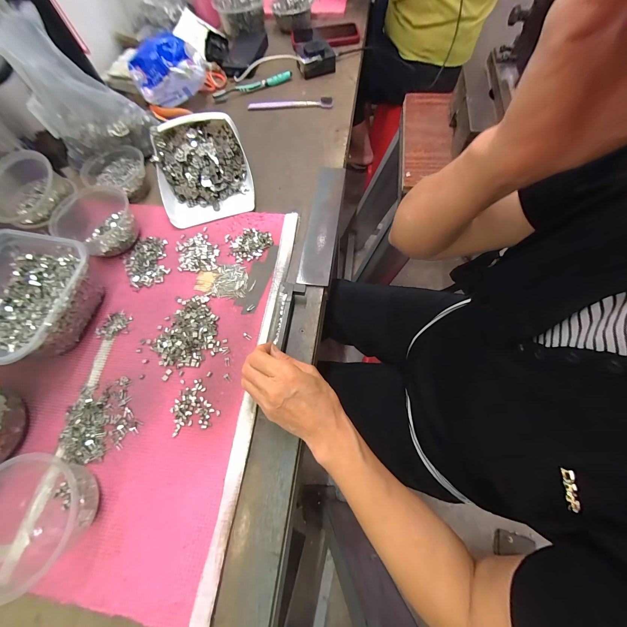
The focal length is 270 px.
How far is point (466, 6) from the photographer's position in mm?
731

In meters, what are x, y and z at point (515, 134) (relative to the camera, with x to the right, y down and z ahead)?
(0.104, -0.092, 0.139)

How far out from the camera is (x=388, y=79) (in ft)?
2.826

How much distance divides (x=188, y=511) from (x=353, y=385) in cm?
33.8

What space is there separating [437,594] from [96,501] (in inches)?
14.22

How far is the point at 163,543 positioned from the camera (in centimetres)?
29.2

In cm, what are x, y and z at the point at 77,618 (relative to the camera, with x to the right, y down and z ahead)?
(-24.7, 32.0, 28.5)

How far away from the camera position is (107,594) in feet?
0.912

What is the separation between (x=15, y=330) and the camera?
0.358 metres

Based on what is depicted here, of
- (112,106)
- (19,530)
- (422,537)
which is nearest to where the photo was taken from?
(422,537)

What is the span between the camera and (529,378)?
21.3cm

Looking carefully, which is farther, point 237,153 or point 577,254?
point 237,153

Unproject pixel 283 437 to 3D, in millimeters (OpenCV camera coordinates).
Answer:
(-37, 156, 341)

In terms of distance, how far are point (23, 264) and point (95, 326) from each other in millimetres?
140

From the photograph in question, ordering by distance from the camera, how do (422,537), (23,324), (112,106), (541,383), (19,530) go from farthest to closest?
(112,106) > (23,324) > (19,530) > (422,537) > (541,383)

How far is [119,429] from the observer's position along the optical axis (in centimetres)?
33.8

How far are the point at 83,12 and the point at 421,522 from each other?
4.606 ft

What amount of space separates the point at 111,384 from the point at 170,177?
13.90 inches

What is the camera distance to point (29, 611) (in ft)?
0.937

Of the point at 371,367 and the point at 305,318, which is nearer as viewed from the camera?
the point at 305,318

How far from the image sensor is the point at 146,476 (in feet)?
1.045

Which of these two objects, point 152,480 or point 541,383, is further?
point 152,480

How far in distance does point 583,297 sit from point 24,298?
651 millimetres
